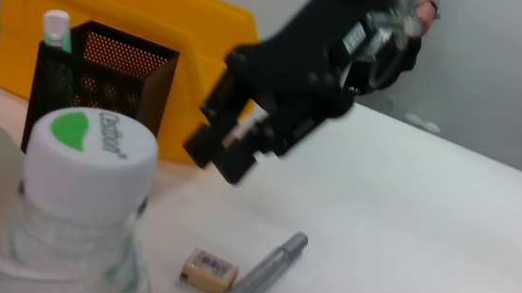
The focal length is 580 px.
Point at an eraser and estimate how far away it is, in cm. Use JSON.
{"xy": [205, 271], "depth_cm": 36.7}
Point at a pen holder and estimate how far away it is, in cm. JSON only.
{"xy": [118, 73], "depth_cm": 36.3}
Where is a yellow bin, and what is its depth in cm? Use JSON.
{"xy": [215, 30], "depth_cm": 57.5}
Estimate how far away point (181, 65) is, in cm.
45.1
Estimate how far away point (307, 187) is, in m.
0.536
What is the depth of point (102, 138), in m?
0.149
